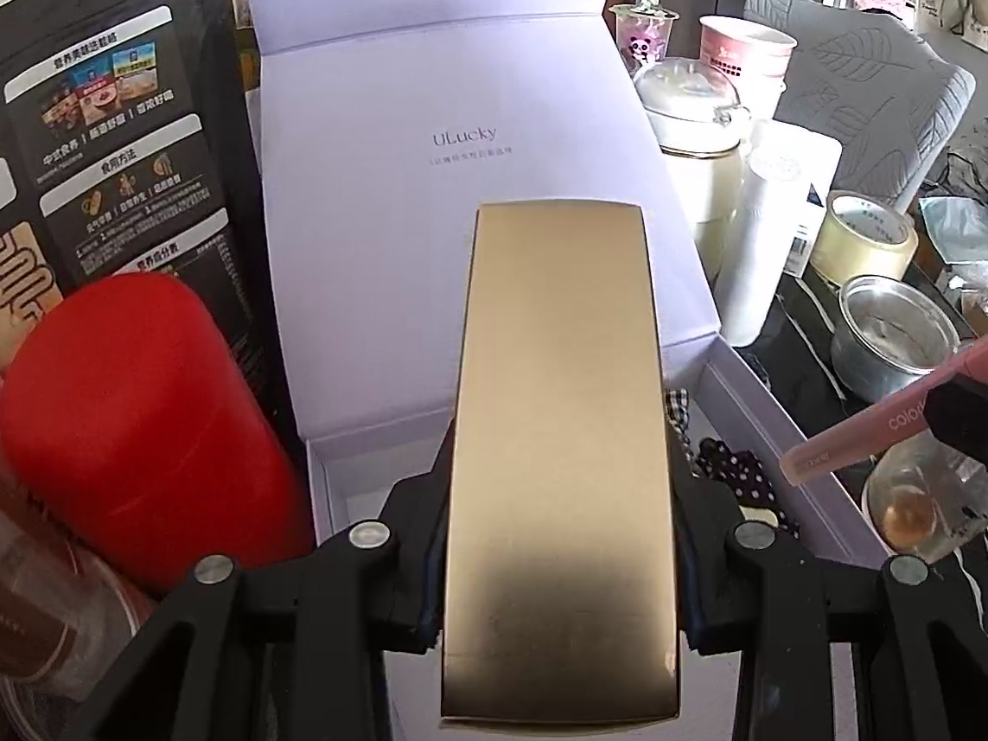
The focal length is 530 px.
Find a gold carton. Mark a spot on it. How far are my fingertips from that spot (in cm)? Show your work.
Where the fingertips would meet: at (554, 435), depth ≈ 13.1 cm
Gold carton: at (564, 473), depth ≈ 8.0 cm
Forward = object depth − fingertip depth = 8.0 − 13.1 = -5.1 cm
Right of the fingertips ≈ 0.2 cm
Down from the fingertips ≈ -0.7 cm
Total distance = √(forward² + right² + down²) = √((-5.1)² + 0.2² + (-0.7)²) = 5.2 cm
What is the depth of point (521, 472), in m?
0.08
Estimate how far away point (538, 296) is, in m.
0.10
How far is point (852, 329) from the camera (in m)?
0.29
